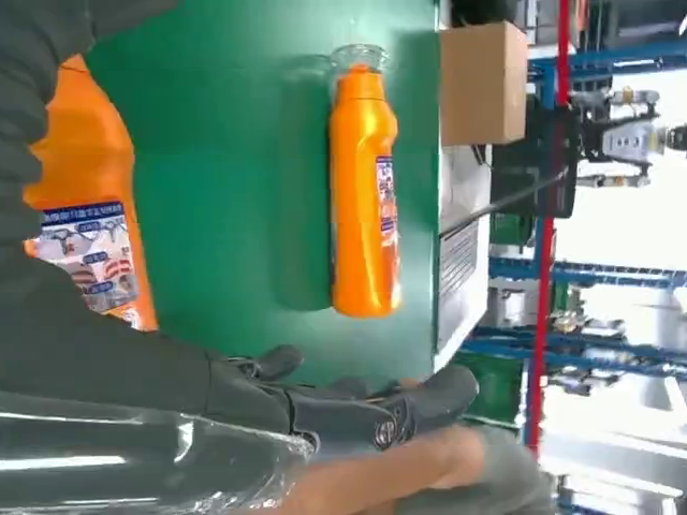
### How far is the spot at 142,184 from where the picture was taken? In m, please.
0.310

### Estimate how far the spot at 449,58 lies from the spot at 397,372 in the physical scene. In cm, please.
57.1

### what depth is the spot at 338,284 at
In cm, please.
52.0

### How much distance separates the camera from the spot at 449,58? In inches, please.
33.2

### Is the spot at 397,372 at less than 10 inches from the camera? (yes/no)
No

